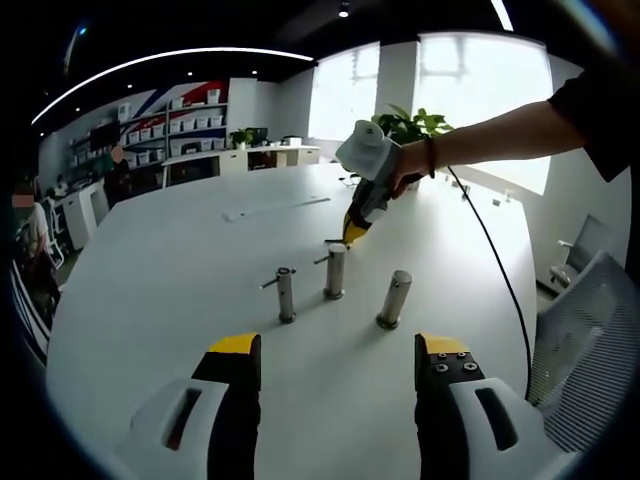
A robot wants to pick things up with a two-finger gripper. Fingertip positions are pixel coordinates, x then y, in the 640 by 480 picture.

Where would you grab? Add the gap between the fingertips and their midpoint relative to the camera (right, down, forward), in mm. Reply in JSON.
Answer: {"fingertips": [[318, 269], [353, 272]], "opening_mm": 40, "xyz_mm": [2, 31, 241]}

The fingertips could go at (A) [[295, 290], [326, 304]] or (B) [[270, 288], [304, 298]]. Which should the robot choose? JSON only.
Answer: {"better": "B", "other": "finger_hits_object"}

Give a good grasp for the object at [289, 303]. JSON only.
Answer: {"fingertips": [[267, 292], [295, 307]]}

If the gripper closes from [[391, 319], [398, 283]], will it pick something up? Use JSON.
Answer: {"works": true}

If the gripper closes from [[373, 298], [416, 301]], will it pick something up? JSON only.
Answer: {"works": true}

